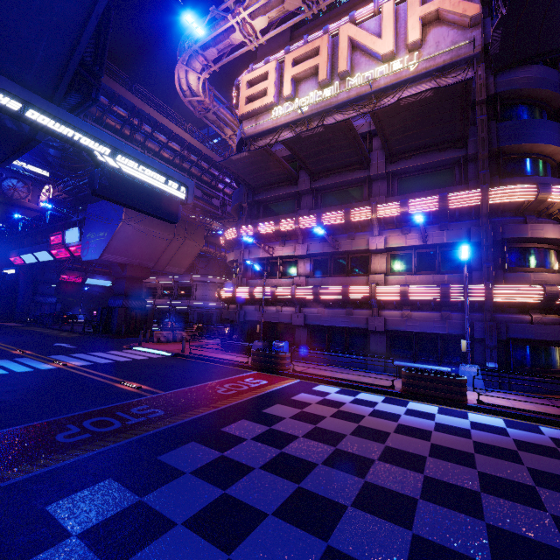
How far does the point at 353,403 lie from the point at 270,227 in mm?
13159

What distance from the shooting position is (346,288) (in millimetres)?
16219

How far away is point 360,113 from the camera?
59.0 feet

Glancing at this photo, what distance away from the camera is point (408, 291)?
14453 millimetres

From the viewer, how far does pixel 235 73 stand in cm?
7712

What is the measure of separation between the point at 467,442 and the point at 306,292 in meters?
11.4

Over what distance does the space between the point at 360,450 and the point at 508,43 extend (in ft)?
59.6

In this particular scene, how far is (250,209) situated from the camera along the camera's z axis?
22516 mm

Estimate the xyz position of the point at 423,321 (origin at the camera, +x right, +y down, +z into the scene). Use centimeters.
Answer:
(757, 218, 1472)

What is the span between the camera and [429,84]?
1598 cm

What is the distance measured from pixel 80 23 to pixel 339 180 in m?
14.6

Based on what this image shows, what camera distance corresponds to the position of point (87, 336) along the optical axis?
27172 mm

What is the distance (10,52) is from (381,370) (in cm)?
1789

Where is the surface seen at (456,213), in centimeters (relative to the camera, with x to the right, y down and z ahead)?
(903, -338, 1434)

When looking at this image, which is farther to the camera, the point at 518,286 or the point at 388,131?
the point at 388,131

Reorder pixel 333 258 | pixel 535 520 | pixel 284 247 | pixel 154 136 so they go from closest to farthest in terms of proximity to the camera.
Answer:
1. pixel 535 520
2. pixel 333 258
3. pixel 284 247
4. pixel 154 136

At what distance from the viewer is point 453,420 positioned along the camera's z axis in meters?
8.80

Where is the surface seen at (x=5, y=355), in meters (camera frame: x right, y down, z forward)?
(-15.00, 4.14, 15.31)

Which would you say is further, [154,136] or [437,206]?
[154,136]

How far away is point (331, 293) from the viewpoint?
55.0 ft

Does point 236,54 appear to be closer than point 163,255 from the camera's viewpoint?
Yes

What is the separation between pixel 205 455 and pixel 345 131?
15526 millimetres

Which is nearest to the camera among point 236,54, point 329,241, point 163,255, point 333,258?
point 329,241
